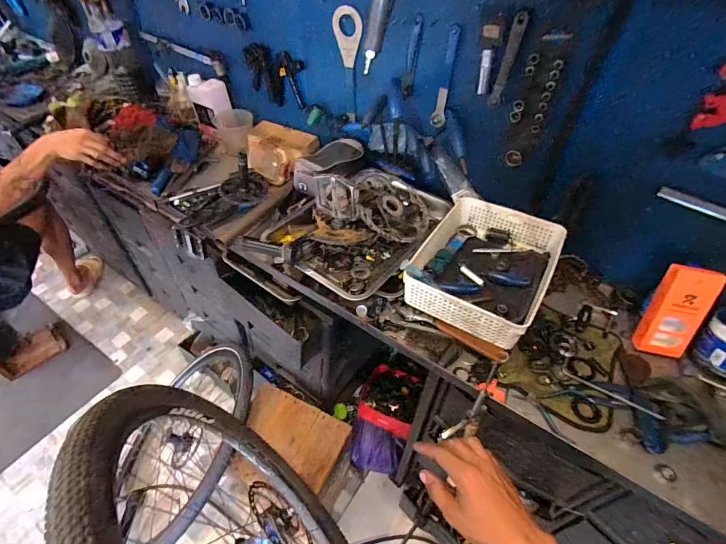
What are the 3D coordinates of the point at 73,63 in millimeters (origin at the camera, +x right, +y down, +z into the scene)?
(-1205, -870, 1585)

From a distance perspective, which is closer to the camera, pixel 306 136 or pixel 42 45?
pixel 306 136

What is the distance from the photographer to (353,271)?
2.671 ft

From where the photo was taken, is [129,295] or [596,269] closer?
[596,269]

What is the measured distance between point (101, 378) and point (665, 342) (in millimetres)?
1871

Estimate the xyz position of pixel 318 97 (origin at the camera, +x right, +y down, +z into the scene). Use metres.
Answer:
(-0.118, -0.466, 1.018)

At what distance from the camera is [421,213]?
0.942 meters

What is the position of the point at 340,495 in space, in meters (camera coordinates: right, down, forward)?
(-0.076, 0.749, 1.276)

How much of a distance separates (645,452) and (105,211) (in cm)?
170.7

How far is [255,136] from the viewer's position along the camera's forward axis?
1109 mm

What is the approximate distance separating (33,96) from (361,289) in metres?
1.823

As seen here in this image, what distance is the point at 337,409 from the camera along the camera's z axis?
1.325 metres

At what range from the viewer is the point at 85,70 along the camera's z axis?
1.592m

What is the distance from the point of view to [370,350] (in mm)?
1409

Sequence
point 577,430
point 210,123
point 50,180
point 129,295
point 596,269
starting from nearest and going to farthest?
point 577,430 → point 596,269 → point 210,123 → point 50,180 → point 129,295

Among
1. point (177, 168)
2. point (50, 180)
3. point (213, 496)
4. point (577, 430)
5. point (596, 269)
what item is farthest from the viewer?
point (50, 180)

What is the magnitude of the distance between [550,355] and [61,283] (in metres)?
2.093

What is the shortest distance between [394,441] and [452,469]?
90.4 centimetres

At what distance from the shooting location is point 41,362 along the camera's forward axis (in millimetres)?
1517

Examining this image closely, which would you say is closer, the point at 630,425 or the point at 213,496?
the point at 630,425

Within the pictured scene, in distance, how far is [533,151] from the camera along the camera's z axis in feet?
2.528

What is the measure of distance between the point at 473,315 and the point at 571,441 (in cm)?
25.2

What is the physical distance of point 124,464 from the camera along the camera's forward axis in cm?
129.0
